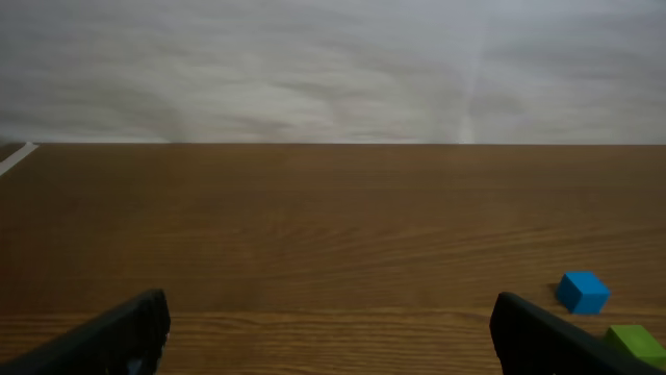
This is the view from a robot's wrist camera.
> From the camera's view, to which side is the gripper displaced from the green cube at (x=628, y=338), right or left?
left
> Would the green cube at (x=628, y=338) sit on the right once the photo is rotated through 180 degrees?
no
